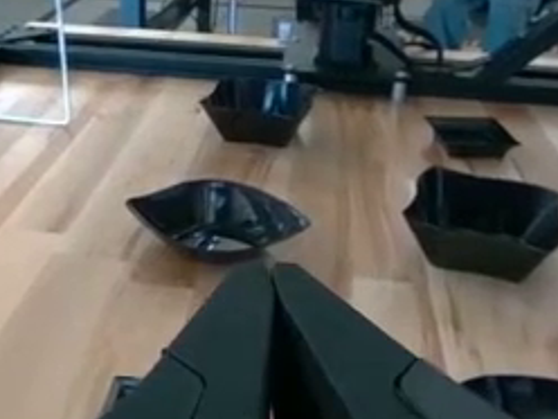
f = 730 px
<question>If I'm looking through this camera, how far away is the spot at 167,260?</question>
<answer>44.9 centimeters.</answer>
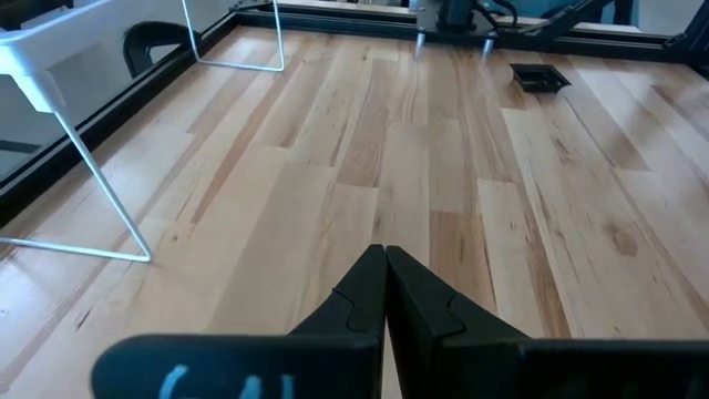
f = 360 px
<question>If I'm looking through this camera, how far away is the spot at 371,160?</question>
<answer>35.3 centimeters.</answer>
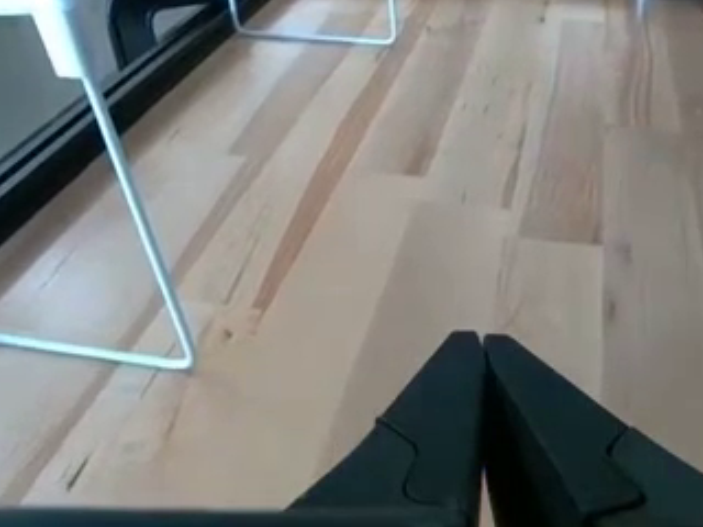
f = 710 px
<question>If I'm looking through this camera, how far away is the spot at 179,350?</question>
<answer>29.1 centimeters.</answer>
